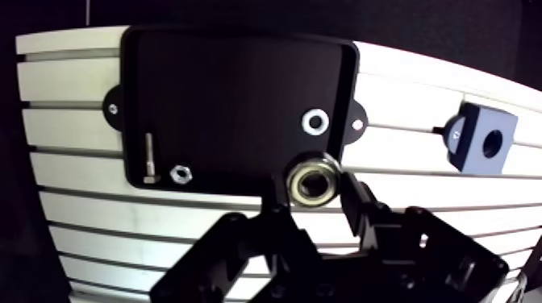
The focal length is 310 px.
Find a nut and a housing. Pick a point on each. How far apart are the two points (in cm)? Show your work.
Nut: at (181, 172), depth ≈ 28.1 cm
Housing: at (484, 141), depth ≈ 28.9 cm
Offset in the image plane ≈ 33.4 cm
Depth offset = 28.9 - 28.1 = 0.8 cm
Total distance = √(offset in the image plane² + depth offset²) = √(33.4² + 0.8²) = 33.4 cm
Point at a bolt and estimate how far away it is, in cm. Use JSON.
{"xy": [150, 155], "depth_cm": 26.8}
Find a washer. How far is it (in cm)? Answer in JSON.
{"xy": [314, 122], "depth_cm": 27.4}
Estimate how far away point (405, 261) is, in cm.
9.0
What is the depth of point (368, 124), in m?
0.29
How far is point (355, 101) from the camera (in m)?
0.27
